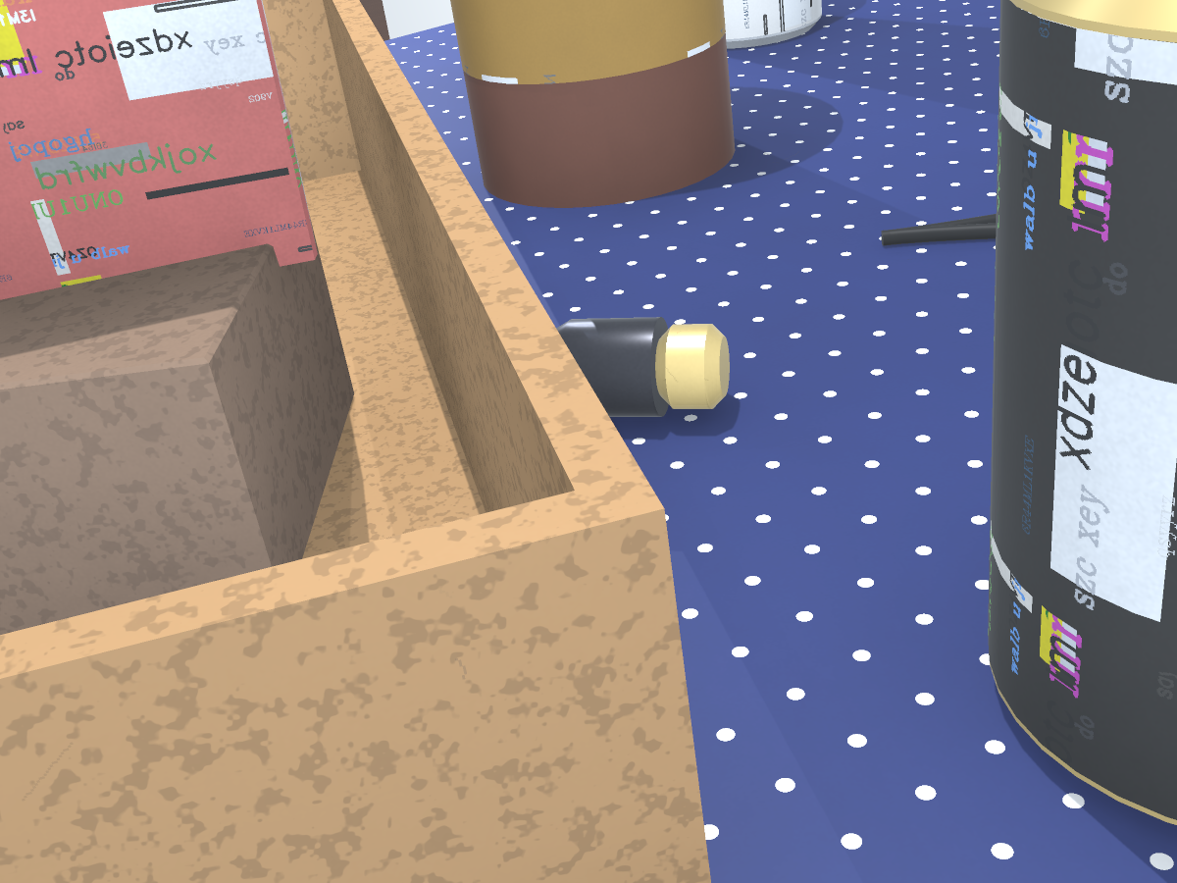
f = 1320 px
Check the photo: how much farther is the point at (319, 79) than the point at (1013, 58)? Answer in centimeters.

30.8 centimetres.

I need to know: is the point at (243, 496) over 16 centimetres from the camera?

Yes.

camera-to-point at (281, 345) minus camera-to-point at (1009, 76)? Answer in centimeters.

10.6 centimetres.

Measure how far the plug seen at (649, 363) and the point at (1013, 58) are from each other. Answer in centimeters.

13.7 centimetres.

I need to know which of the plug seen at (649, 363) and the point at (589, 732) is farther from the camera.

The plug seen at (649, 363).

